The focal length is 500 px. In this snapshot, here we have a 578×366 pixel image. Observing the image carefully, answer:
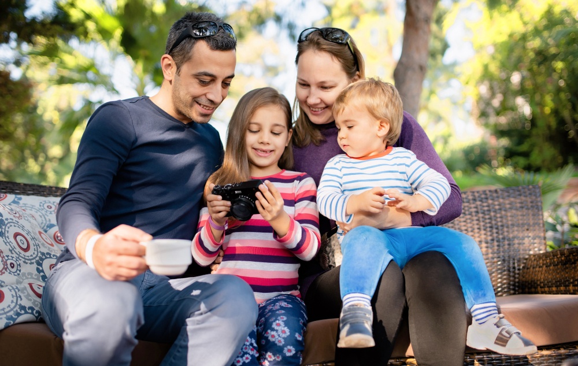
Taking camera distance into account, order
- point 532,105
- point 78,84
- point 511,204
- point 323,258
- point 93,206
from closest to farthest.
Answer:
point 93,206, point 323,258, point 511,204, point 78,84, point 532,105

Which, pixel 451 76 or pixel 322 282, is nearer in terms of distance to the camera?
pixel 322 282

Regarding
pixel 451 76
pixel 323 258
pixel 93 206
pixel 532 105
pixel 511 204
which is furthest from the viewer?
pixel 451 76

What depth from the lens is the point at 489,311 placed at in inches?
76.9

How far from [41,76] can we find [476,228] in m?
16.4

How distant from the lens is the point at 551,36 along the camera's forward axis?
12.1 meters

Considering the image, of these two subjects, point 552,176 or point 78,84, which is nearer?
point 552,176

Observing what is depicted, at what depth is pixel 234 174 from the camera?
7.89 feet

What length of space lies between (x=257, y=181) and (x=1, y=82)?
8.63 meters

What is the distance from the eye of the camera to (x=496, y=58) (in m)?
14.6

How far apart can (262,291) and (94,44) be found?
8631 millimetres

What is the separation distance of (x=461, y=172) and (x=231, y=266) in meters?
15.5

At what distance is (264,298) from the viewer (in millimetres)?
2254

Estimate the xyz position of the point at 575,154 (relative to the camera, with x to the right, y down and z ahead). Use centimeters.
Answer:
(762, -77, 1320)

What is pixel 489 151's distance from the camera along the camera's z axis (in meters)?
16.4

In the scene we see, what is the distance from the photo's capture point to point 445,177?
2508mm

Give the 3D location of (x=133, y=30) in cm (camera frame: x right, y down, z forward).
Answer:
(-281, -276, 901)

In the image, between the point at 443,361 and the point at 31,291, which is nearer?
the point at 443,361

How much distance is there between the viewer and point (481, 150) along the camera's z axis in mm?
16844

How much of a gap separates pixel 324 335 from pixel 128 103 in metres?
1.35

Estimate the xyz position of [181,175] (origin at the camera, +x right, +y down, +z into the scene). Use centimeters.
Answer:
(-50, -4, 232)

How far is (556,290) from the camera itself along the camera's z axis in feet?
9.23

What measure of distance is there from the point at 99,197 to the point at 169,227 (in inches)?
17.6
